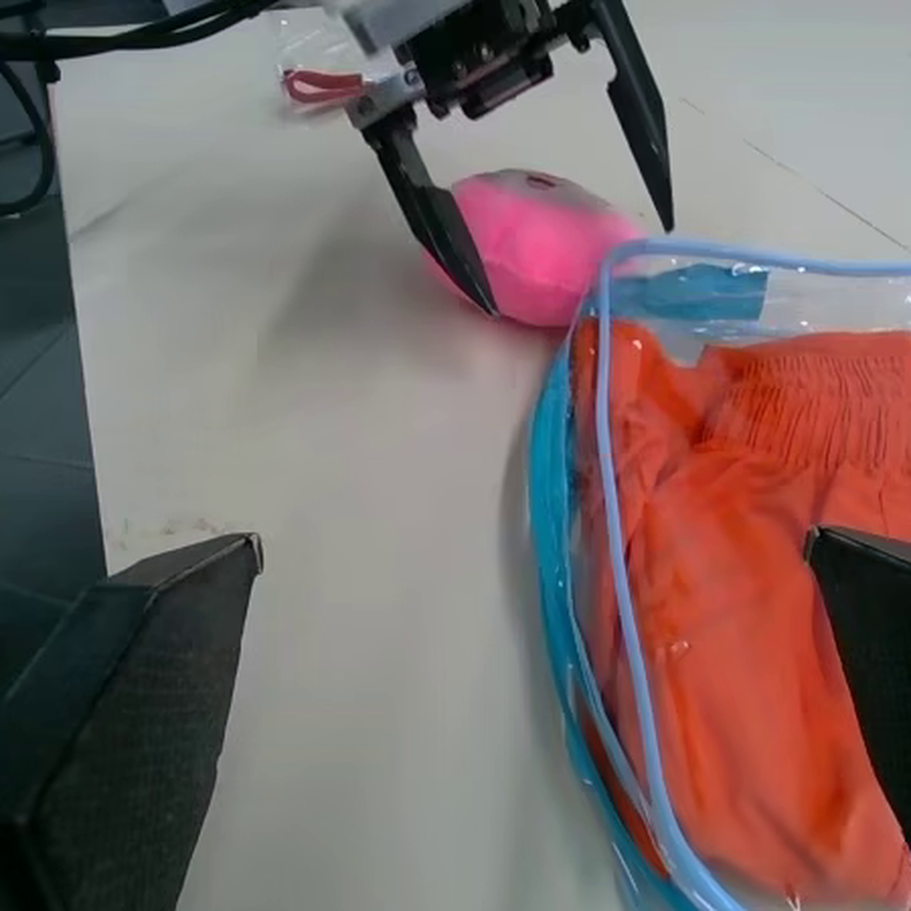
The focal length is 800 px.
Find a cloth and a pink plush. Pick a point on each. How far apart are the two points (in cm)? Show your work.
Cloth: at (748, 446), depth ≈ 25.5 cm
Pink plush: at (541, 231), depth ≈ 29.5 cm
Offset in the image plane ≈ 10.4 cm
Depth offset = 29.5 - 25.5 = 4.0 cm
Distance = sqrt(offset in the image plane^2 + depth offset^2) = sqrt(10.4^2 + 4.0^2) = 11.1 cm
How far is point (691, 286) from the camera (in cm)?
31.1
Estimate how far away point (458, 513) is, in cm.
26.2
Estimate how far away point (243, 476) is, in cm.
27.4
